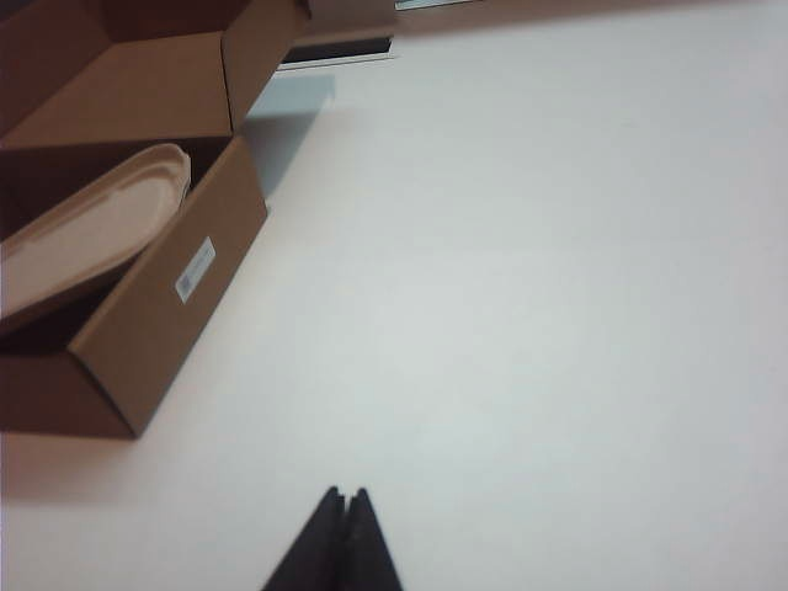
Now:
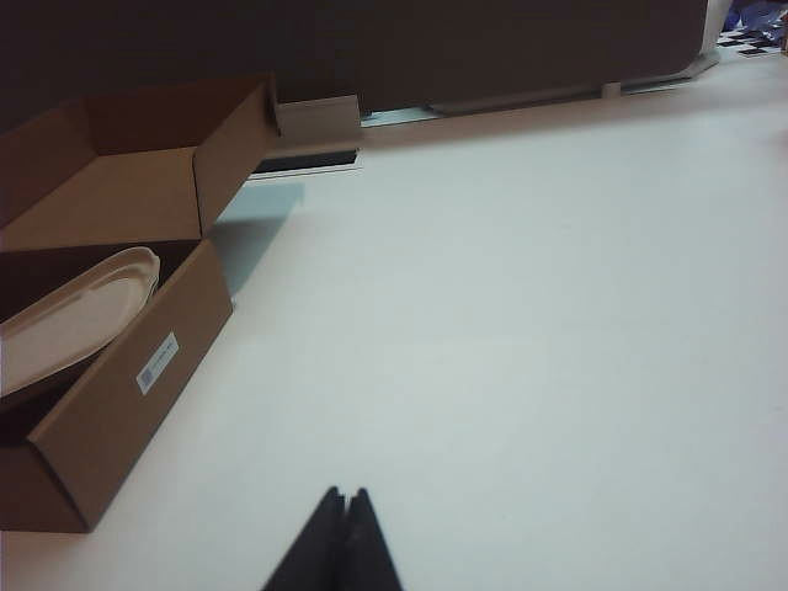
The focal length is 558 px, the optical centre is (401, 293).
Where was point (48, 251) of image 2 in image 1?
[71, 148]
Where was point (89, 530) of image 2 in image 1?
[136, 437]
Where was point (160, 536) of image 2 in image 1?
[209, 445]
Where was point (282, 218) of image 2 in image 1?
[313, 114]
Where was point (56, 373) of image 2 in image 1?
[90, 279]
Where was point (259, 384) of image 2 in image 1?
[300, 293]
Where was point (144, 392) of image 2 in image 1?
[184, 299]
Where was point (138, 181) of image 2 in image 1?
[159, 70]
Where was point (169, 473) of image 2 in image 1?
[214, 382]
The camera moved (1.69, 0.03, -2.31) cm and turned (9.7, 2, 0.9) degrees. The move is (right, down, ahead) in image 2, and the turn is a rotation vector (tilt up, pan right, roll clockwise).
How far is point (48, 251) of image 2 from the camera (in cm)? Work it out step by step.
Same point in image 1: (71, 148)
Lens distortion: small
Without the rotation = (71, 148) rotated by (-9.7, -2, -0.9) degrees = (53, 249)
Parallax in x = 53 - 48 = 5 px, too small to triangulate
Depth ≈ 41.2 cm
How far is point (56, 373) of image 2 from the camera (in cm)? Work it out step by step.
Same point in image 1: (90, 279)
Lens distortion: small
Without the rotation = (90, 279) rotated by (-9.7, -2, -0.9) degrees = (61, 380)
Parallax in y = 380 - 373 = 7 px, too small to triangulate
Depth ≈ 29.9 cm
